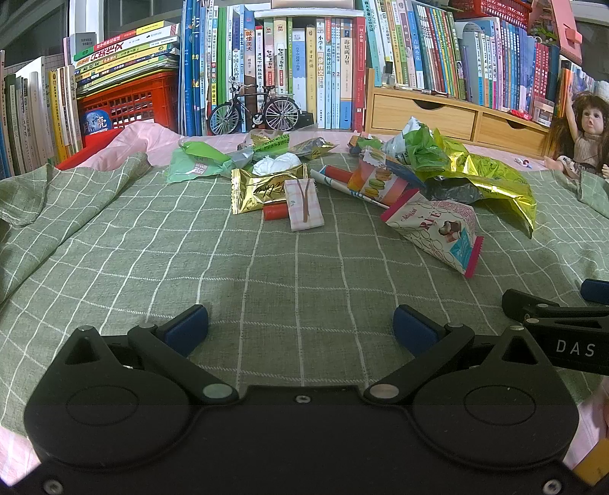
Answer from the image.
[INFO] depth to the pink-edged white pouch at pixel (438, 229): 185 millimetres
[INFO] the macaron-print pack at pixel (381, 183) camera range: 213 millimetres
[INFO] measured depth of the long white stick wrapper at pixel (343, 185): 262 millimetres
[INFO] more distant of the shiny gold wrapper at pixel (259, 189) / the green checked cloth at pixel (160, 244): the shiny gold wrapper
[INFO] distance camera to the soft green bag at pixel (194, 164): 279 millimetres
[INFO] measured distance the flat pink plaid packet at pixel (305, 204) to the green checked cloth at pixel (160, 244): 119 millimetres
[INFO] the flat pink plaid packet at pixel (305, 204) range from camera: 220 millimetres
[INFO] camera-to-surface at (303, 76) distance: 489 millimetres
